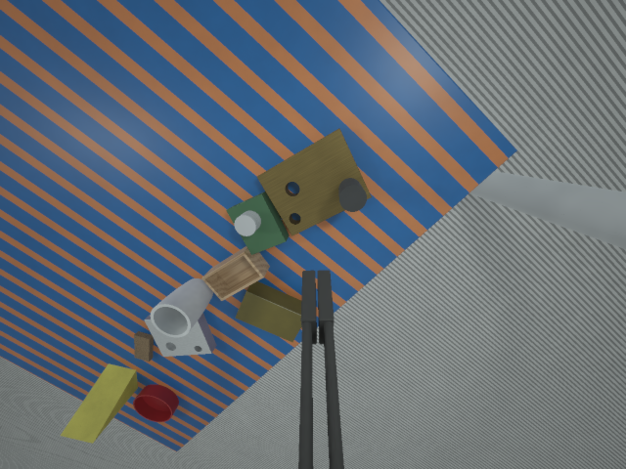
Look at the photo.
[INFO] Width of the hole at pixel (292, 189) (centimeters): 2
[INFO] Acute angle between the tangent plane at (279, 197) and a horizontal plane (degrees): 0
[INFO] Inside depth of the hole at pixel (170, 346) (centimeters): 1
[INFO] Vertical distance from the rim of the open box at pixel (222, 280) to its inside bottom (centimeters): 3
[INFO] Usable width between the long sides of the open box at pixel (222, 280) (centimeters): 4
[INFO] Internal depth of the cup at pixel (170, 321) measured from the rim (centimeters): 7
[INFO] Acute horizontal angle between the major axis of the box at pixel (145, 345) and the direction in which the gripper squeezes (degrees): 73
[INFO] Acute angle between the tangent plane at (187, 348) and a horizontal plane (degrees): 0
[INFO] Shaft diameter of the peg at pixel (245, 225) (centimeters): 3
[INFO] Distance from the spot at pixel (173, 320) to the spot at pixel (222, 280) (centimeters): 9
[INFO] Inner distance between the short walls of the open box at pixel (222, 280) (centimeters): 7
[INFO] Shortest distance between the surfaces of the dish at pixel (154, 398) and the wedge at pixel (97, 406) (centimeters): 1
